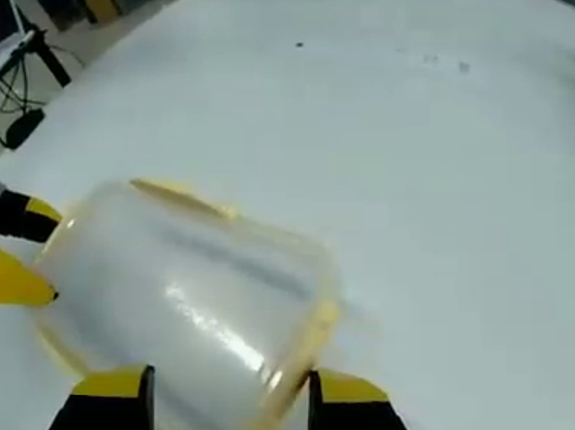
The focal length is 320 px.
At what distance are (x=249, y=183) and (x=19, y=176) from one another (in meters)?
0.40

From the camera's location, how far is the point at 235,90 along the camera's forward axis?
1.137 ft

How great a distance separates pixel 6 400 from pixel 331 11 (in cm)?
64.9

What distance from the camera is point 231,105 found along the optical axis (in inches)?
12.95

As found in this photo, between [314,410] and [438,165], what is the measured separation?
0.704 ft

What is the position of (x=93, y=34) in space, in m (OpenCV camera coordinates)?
(-2.491, -2.557, 3.335)

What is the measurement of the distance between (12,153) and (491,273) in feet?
2.29

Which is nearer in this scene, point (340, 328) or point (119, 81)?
point (340, 328)

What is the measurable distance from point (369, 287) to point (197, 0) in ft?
2.50

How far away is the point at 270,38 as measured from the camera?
0.41m

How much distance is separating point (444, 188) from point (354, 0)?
412mm

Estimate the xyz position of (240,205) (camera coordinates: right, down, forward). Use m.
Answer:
(-0.037, -0.008, 0.250)

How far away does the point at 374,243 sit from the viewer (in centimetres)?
21.3

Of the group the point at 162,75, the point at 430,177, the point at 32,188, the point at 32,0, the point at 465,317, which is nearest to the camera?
the point at 465,317

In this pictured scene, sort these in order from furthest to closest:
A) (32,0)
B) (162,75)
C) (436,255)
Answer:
(32,0), (162,75), (436,255)

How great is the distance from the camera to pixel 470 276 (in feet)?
0.61

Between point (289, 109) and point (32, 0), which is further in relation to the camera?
point (32, 0)

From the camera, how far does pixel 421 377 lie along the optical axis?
15.9 centimetres

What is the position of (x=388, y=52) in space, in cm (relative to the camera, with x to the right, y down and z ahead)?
(12.9, -19.2, 34.2)

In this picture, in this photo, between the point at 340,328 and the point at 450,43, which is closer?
the point at 340,328

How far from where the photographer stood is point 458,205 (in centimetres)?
21.6

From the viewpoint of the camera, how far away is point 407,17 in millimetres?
396

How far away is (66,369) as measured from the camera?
0.19 metres
